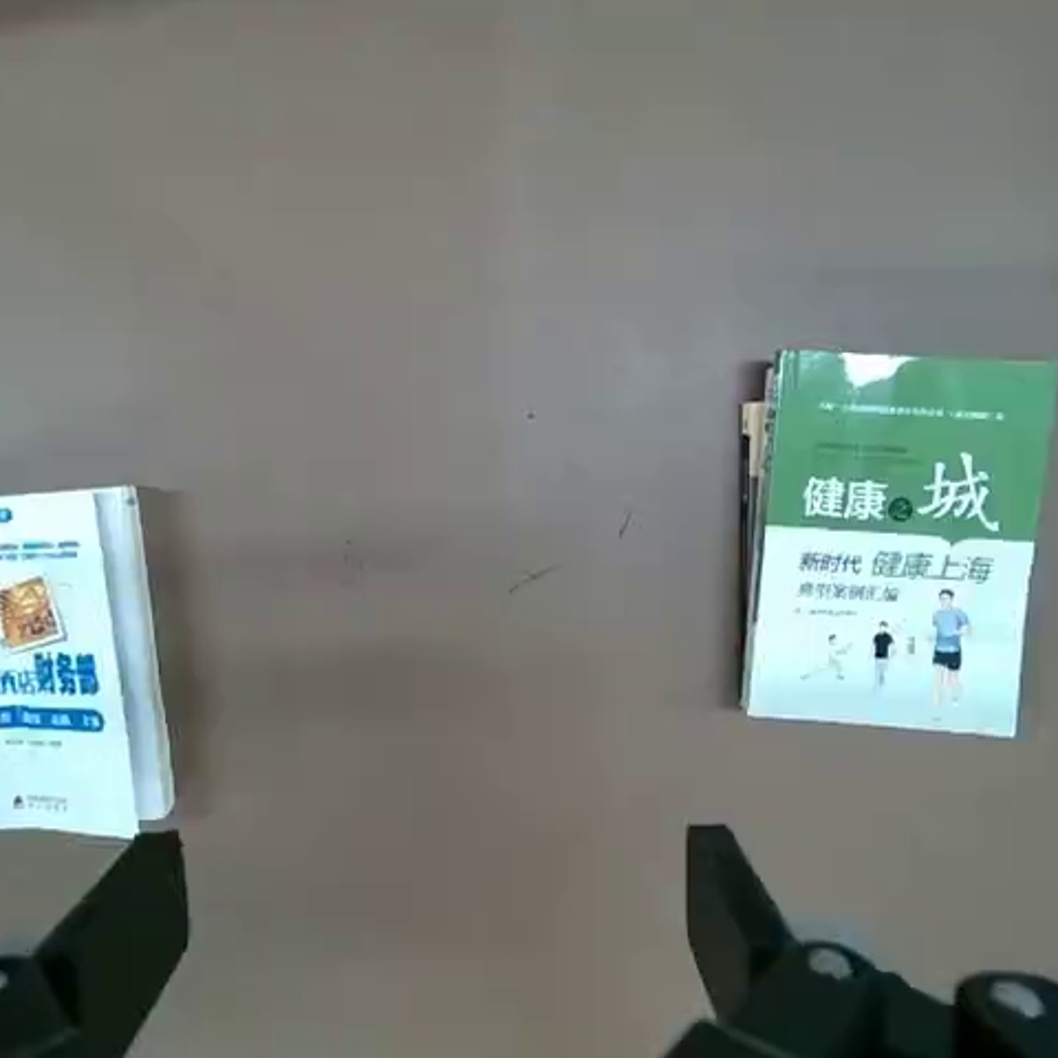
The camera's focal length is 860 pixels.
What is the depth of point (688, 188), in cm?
56.9
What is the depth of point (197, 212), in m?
0.585
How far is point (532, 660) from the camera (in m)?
0.606
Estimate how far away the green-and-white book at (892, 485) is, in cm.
55.6
